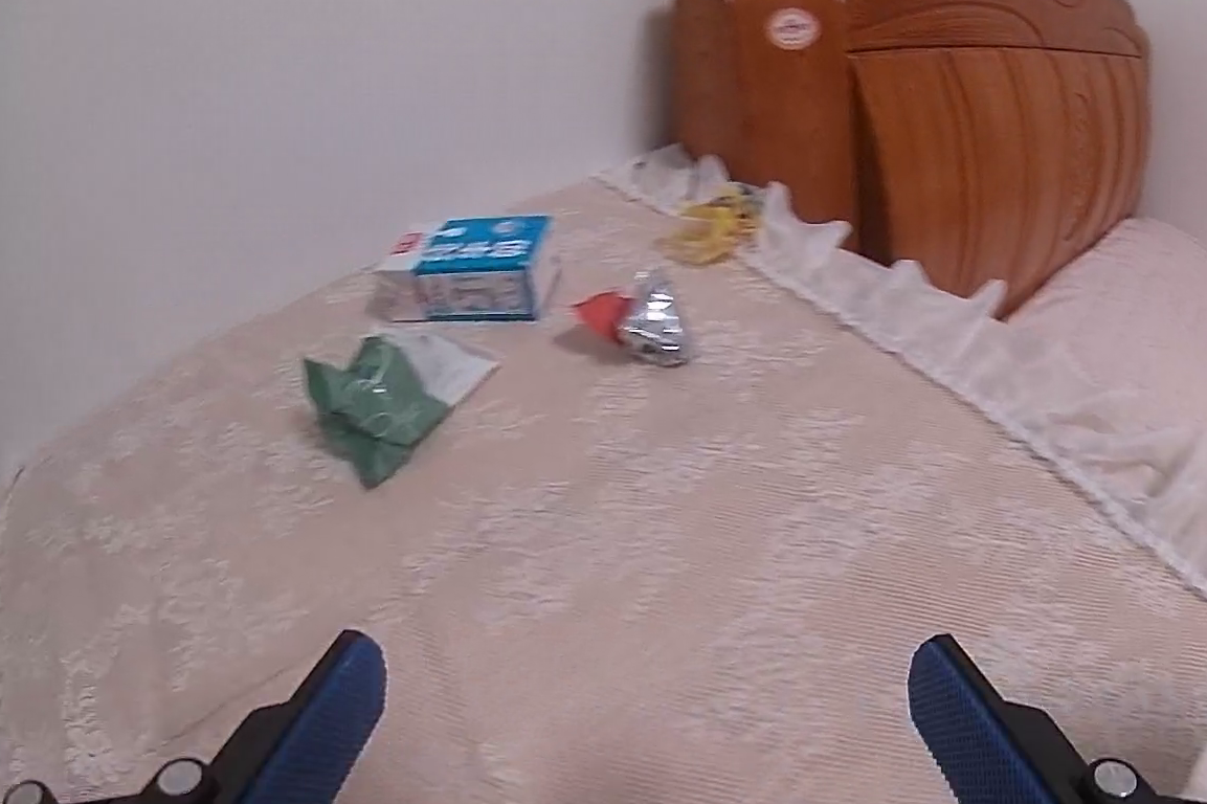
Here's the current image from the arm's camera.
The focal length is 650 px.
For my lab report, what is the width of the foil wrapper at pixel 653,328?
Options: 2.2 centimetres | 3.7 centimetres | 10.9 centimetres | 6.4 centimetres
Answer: 3.7 centimetres
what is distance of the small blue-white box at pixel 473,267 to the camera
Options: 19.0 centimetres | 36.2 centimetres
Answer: 36.2 centimetres
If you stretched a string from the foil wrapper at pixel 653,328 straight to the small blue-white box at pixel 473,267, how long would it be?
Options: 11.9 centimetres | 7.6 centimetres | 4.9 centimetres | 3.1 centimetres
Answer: 11.9 centimetres
